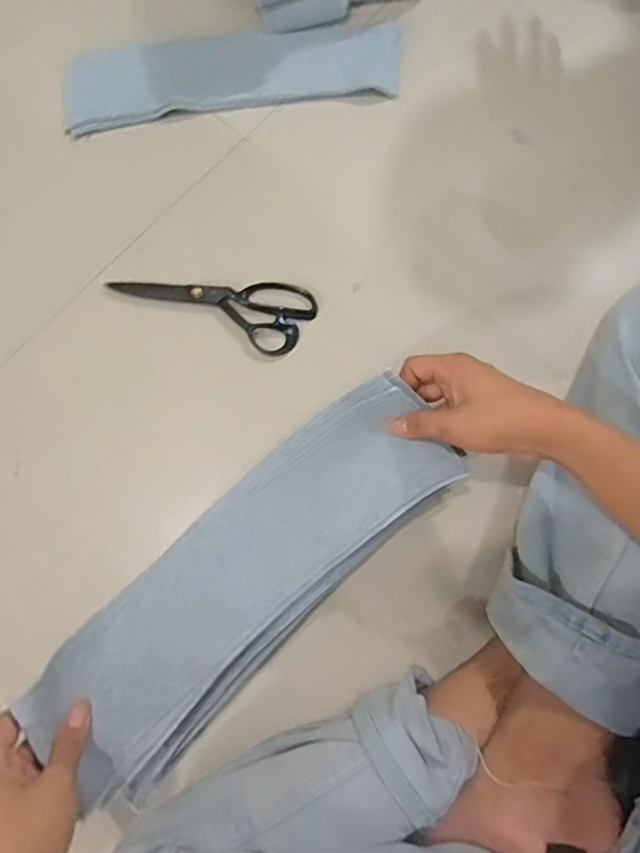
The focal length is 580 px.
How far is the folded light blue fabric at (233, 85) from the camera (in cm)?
69.0
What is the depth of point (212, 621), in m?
0.434
